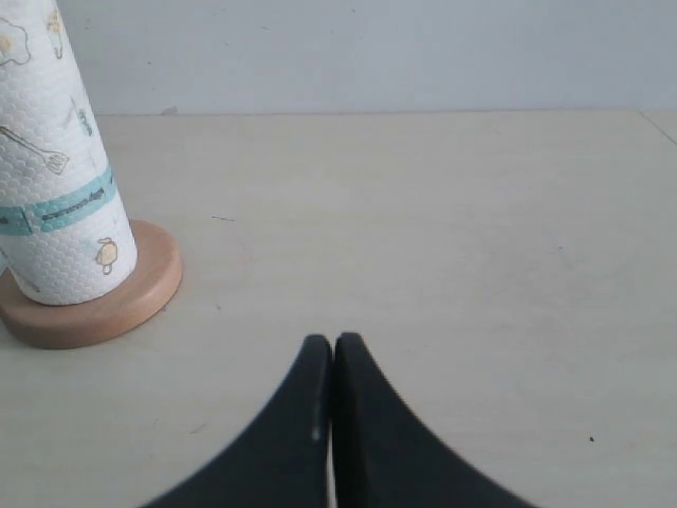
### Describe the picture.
A dark gripper points over a mostly empty pale tabletop, with a printed paper towel roll on a round brown base at the left and a pale wall behind.

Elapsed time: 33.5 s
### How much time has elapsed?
The elapsed time is 33.5 s.

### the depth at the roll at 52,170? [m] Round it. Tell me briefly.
From the lens, the roll at 52,170 is about 0.30 m away.

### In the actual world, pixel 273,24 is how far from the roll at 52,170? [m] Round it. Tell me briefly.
Measured point to point, pixel 273,24 and the roll at 52,170 are 0.38 m apart.

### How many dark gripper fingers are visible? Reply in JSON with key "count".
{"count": 2}

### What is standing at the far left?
It is a roll of patterned white paper towels on a round base.

